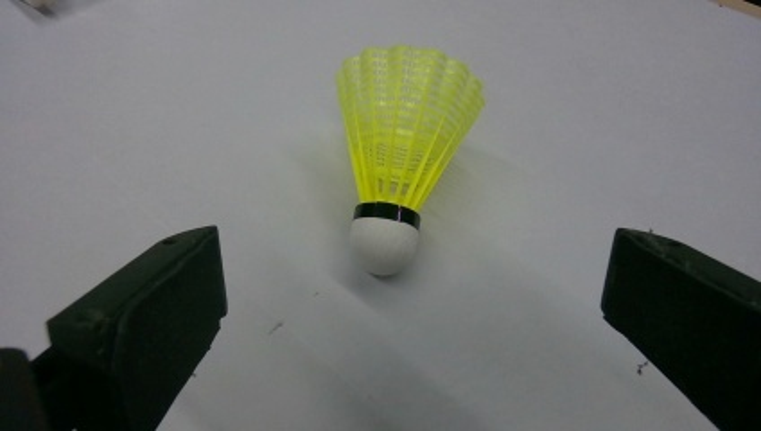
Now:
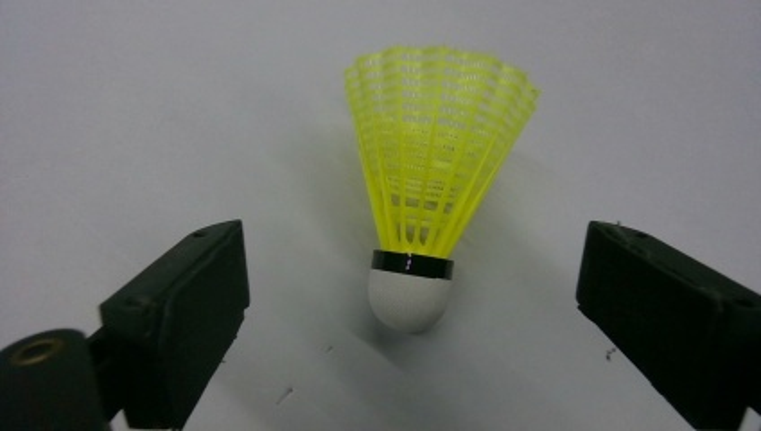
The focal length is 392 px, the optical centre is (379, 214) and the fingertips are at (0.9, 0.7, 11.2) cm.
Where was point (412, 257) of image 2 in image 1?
[384, 204]
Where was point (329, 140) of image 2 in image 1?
[326, 141]
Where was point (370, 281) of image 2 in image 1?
[351, 230]
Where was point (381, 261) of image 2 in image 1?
[360, 212]
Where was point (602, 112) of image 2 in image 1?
[560, 123]
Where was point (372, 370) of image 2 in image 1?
[351, 312]
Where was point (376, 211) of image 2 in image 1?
[356, 175]
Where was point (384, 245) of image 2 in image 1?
[362, 199]
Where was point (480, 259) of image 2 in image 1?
[449, 229]
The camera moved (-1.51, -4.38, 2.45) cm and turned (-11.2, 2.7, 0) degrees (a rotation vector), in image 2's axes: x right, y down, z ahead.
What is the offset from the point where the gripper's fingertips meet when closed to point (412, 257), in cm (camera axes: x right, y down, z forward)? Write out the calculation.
Same point in image 1: (384, 204)
Lens distortion: small
Without the rotation = (384, 204) rotated by (11.2, -2.7, 0) degrees = (365, 126)
Shift in y = 126 - 257 = -131 px
Pixels from centre = 126 - 214 = -88 px
Depth = (focal length · move down - pixels from centre · move ahead) / shift = (392 · (-4.38) - (-88) · 2.45) / (-131) = (-1716.96 - (-215.6)) / (-131) = -1501.36 / (-131) = 11.5 cm
Right of the camera = (x - centre x) · depth / focal length = (412 - 379) · 11.5 / 392 = 1.0 cm
Down from the camera = (y - centre y) · depth / focal length = (257 - 214) · 11.5 / 392 = 1.3 cm
Offset = (right, down, depth) - fingertips = (1.0, 1.3, 11.5) - (0.9, 0.7, 11.2) = (0.1, 0.6, 0.3) cm
Between the fingers? yes
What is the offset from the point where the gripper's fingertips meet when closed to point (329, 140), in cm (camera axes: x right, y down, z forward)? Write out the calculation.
Same point in image 1: (326, 141)
Lens distortion: small
Without the rotation = (326, 141) rotated by (11.2, -2.7, 0) degrees = (303, 57)
Shift in y = 57 - 140 = -83 px
Pixels from centre = 57 - 214 = -157 px
Depth = (focal length · move down - pixels from centre · move ahead) / shift = (392 · (-4.38) - (-157) · 2.45) / (-83) = (-1716.96 - (-384.65)) / (-83) = -1332.31 / (-83) = 16.1 cm
Right of the camera = (x - centre x) · depth / focal length = (329 - 379) · 16.1 / 392 = -2.1 cm
Down from the camera = (y - centre y) · depth / focal length = (140 - 214) · 16.1 / 392 = -3.0 cm
Offset = (right, down, depth) - fingertips = (-2.1, -3.0, 16.1) - (0.9, 0.7, 11.2) = (-3.0, -3.7, 4.9) cm
Between the fingers? no
